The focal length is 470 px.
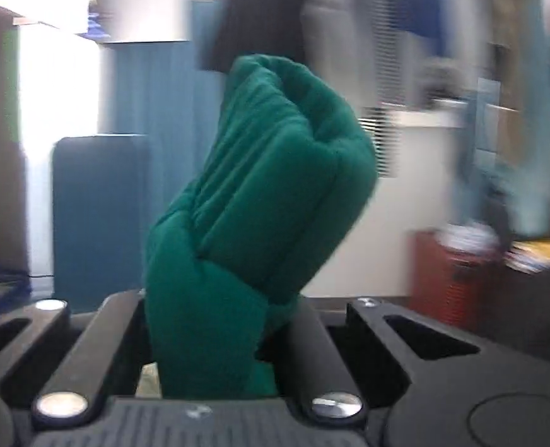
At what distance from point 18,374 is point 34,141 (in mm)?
1480

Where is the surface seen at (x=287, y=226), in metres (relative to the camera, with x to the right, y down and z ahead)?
(0.002, 0.000, 0.072)

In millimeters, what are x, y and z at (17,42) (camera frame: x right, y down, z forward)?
(-802, -560, 1222)

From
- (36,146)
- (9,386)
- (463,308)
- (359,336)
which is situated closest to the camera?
(9,386)

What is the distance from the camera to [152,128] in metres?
2.17

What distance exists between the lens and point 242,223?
0.237ft

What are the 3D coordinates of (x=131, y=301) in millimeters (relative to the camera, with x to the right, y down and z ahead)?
(-29, 17, 93)

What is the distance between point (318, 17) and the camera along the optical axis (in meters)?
1.22

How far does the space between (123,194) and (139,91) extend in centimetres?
96.3

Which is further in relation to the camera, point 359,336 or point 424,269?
point 424,269

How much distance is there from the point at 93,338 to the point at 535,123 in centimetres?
160.2

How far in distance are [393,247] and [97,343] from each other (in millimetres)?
2525

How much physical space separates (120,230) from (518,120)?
1.34 m

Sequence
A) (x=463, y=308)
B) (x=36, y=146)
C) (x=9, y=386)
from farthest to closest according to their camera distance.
1. (x=463, y=308)
2. (x=36, y=146)
3. (x=9, y=386)

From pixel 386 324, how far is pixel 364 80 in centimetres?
164.2

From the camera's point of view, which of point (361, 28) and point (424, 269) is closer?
point (361, 28)

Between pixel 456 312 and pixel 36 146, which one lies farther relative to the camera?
pixel 456 312

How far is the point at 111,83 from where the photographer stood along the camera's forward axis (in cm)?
210.9

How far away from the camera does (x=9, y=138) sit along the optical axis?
1.30m

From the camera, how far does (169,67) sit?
6.921ft

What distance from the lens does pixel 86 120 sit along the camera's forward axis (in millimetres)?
1802

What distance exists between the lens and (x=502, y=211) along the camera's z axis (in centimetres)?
198.8

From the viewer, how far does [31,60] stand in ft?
4.11
